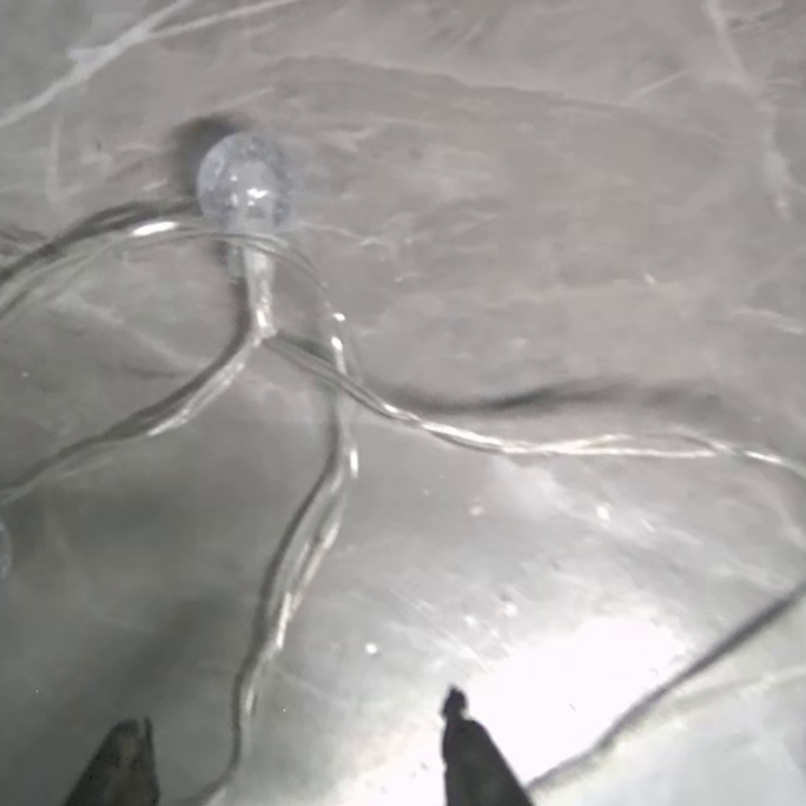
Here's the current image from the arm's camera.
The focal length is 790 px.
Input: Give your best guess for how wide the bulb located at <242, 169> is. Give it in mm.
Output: 17 millimetres
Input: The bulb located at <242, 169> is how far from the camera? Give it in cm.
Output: 13.6 centimetres
